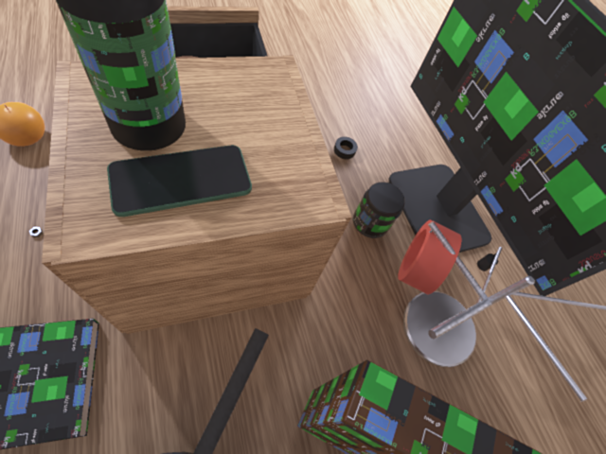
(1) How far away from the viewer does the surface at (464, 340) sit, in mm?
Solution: 658 millimetres
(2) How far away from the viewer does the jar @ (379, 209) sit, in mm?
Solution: 667 millimetres
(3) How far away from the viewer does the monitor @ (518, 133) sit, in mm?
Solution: 582 millimetres
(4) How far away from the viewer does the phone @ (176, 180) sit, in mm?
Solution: 405 millimetres
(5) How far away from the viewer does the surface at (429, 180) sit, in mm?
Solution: 839 millimetres
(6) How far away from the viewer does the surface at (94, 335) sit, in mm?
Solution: 569 millimetres
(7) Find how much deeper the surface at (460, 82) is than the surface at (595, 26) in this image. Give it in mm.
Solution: 223 millimetres
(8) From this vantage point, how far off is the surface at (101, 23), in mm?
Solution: 294 millimetres
